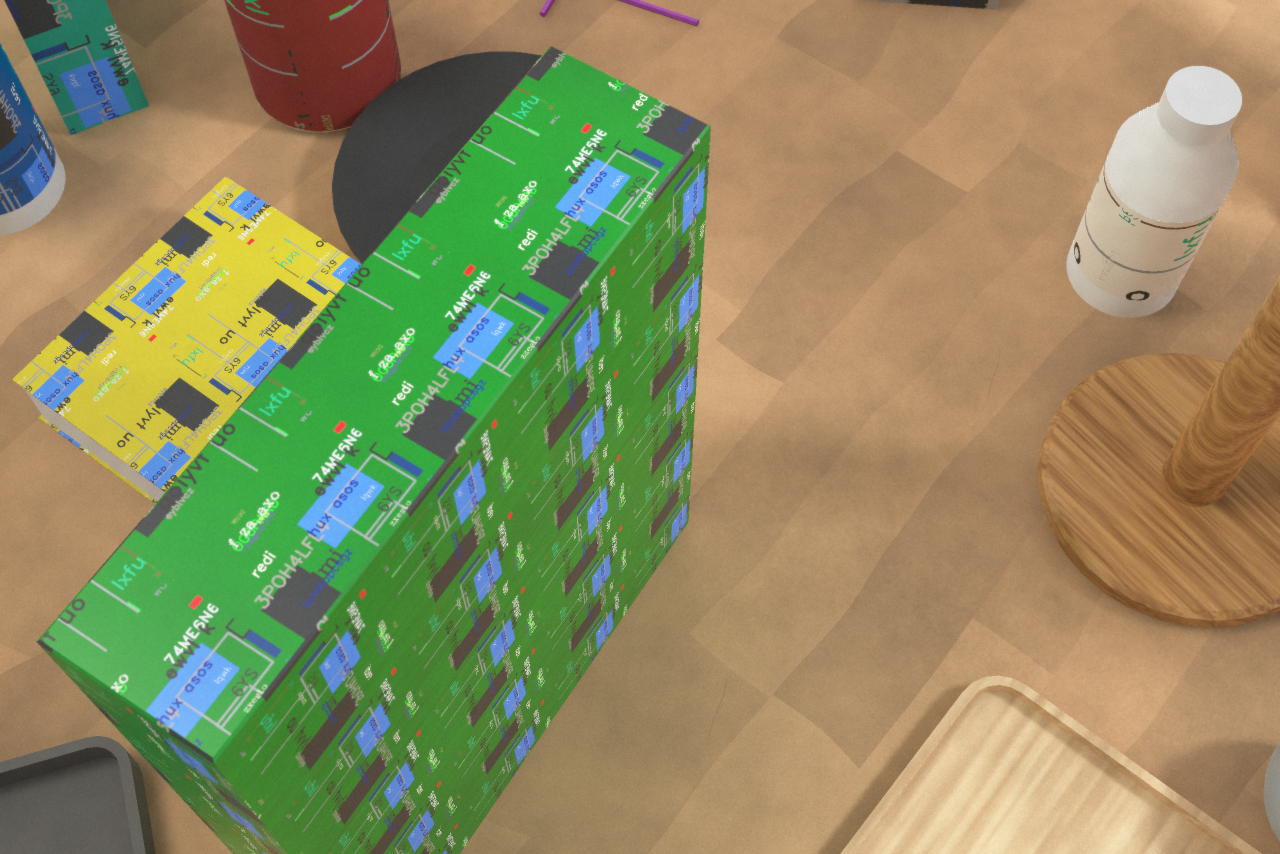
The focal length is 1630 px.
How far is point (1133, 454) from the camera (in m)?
0.702
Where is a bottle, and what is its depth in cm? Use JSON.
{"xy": [1157, 196], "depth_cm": 67.4}
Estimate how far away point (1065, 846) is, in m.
0.634
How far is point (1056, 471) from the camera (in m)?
0.698
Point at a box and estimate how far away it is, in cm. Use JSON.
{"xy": [425, 495], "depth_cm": 41.1}
